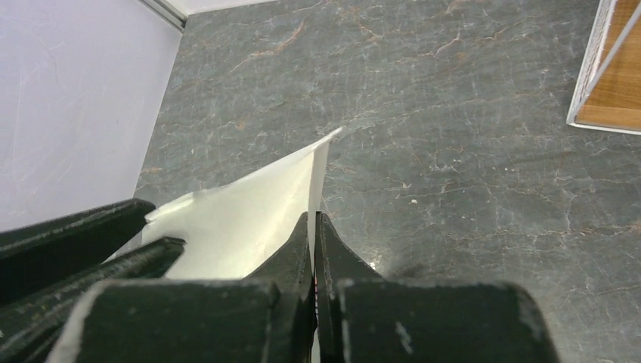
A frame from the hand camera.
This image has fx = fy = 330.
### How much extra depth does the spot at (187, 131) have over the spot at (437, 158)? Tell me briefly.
It's 24 centimetres farther away.

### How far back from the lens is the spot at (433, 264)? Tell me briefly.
Around 41 centimetres.

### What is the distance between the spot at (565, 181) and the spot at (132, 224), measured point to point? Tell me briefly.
Around 43 centimetres.

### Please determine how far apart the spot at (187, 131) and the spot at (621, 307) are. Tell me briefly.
Approximately 72 centimetres.

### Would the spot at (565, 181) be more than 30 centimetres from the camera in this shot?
Yes.

